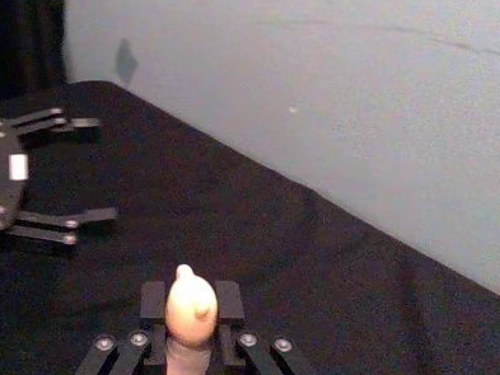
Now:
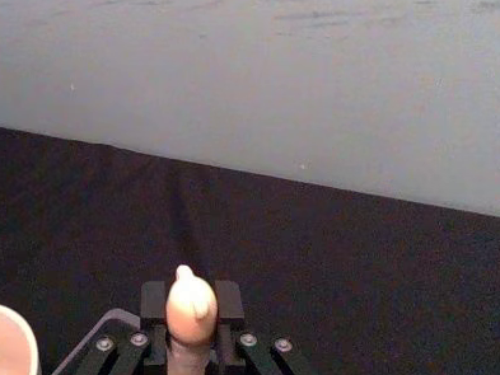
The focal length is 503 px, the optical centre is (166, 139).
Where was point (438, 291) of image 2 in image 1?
out of view
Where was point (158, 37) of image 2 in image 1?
[451, 91]
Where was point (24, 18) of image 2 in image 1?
[264, 15]
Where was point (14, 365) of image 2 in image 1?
out of view
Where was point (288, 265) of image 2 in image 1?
out of view
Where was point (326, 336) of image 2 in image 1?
out of view
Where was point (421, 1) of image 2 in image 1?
out of view
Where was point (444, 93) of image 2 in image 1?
out of view
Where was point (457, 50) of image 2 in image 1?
out of view
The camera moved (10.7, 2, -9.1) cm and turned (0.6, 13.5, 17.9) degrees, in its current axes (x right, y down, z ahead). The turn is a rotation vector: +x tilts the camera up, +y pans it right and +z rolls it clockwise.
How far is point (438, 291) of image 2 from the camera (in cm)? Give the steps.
Match in image 1: out of view, so can't triangulate
Depth ≈ 33.2 cm
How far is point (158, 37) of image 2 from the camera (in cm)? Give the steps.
Match in image 1: (451, 91)
Lens distortion: small
Without the rotation = (451, 91) rotated by (-0.6, -13.5, -17.9) degrees = (288, 40)
Disparity in x = 288 - 158 = 130 px
Pixels from centre = 288 - 166 = 122 px
Depth = (focal length × move right - pixels from centre × move ahead) / disparity = (503 × 10.7 - 122 × (-9.1)) / 130 = (5382.1 - (-1110.2)) / 130 = 6492.3 / 130 = 49.9 cm
